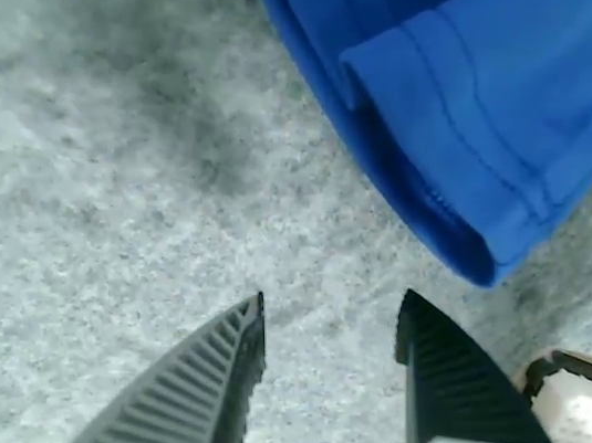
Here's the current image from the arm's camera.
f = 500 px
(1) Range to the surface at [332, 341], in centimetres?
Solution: 18.1 cm
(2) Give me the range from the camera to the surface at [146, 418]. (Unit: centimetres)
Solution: 8.5 cm
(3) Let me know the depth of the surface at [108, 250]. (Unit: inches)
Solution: 5.3 in
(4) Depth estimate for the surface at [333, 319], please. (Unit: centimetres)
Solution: 17.4 cm
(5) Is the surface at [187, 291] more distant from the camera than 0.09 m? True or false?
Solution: True
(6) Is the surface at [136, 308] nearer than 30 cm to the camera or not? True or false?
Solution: True
